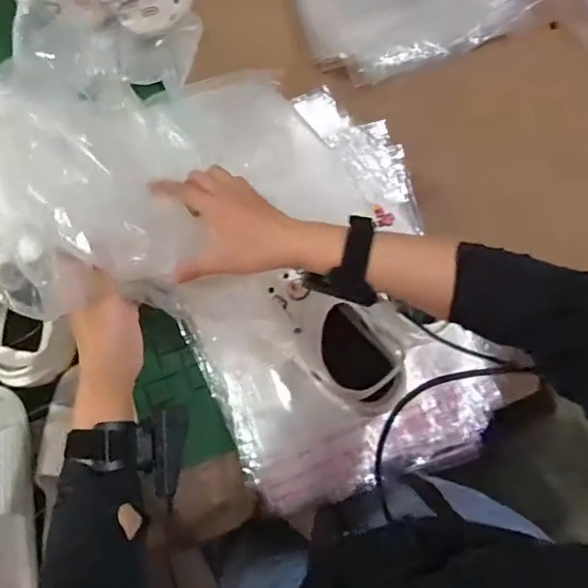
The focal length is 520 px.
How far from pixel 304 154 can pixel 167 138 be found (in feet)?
0.548

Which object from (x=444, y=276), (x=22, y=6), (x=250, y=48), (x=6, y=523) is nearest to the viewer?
(x=444, y=276)

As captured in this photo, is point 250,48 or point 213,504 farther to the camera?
point 250,48

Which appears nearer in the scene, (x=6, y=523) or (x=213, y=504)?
(x=6, y=523)

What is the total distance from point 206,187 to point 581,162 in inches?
26.59

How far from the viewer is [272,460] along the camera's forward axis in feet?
2.067

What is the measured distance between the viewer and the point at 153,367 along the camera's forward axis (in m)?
0.659

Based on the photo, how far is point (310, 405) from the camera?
643mm

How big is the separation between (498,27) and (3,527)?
868mm

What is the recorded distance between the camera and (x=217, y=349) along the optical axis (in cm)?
63.6

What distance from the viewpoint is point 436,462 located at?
2.305ft

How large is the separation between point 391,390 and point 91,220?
1.255ft

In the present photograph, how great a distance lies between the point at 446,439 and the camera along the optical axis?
0.694 meters

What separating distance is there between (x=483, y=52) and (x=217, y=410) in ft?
2.248

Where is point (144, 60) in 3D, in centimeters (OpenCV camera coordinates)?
(-21.0, -32.7, 67.7)

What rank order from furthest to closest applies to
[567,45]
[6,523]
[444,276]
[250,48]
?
1. [250,48]
2. [567,45]
3. [6,523]
4. [444,276]

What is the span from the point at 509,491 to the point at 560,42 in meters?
0.679

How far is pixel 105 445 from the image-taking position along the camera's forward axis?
401 mm

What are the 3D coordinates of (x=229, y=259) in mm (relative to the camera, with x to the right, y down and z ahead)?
(-58, -30, 448)

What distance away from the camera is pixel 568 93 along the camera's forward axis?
2.714 feet

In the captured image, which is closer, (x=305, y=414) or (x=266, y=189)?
(x=266, y=189)

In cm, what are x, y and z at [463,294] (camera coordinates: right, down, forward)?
(13.5, -0.1, 44.3)

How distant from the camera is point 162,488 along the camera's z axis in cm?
43.7
